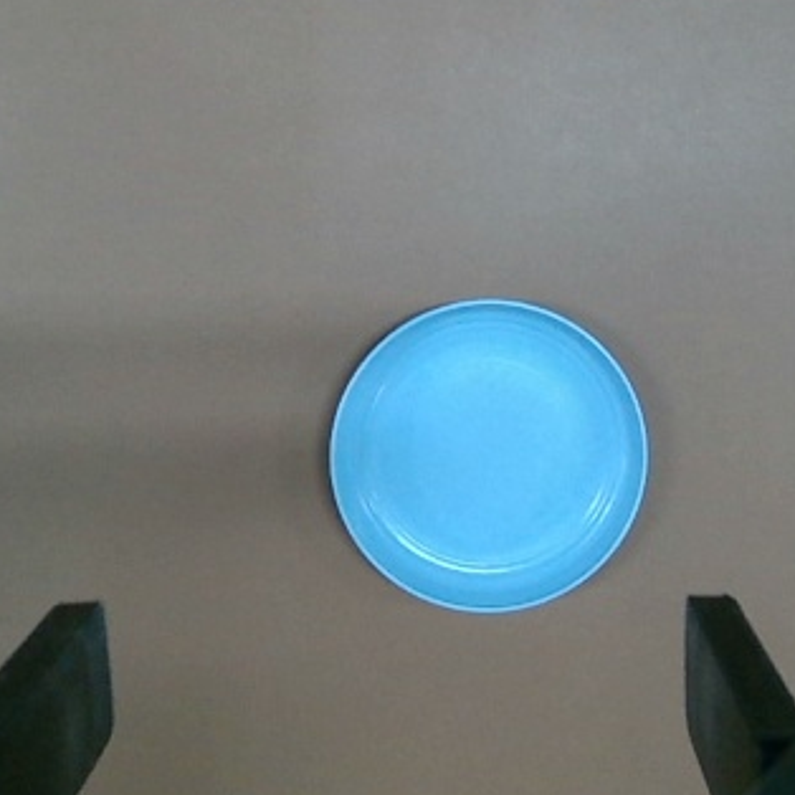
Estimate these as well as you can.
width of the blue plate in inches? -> 7.7
